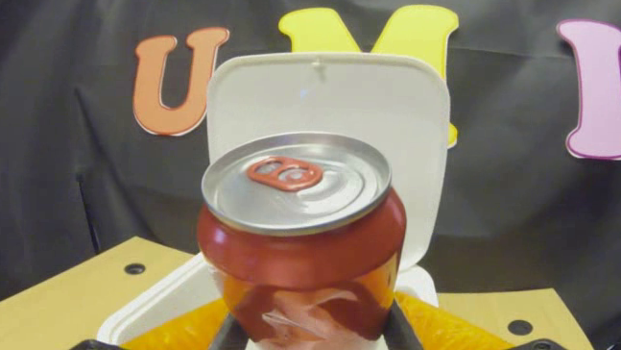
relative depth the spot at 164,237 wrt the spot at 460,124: 31 cm.
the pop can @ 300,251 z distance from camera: 8 cm.
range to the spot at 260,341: 11 cm.
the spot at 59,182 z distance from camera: 77 cm.
